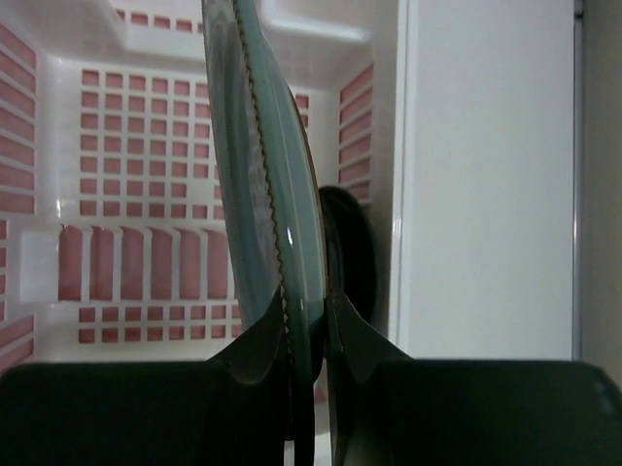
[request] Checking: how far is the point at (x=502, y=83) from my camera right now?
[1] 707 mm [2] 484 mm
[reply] 2
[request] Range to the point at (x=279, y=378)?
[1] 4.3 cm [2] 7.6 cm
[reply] 2
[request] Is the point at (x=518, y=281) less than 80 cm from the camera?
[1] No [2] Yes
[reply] 2
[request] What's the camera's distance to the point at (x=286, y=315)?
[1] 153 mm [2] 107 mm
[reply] 2
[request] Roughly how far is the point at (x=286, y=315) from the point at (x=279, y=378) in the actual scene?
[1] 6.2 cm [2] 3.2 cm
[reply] 2
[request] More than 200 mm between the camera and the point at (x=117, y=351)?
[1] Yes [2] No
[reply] 1
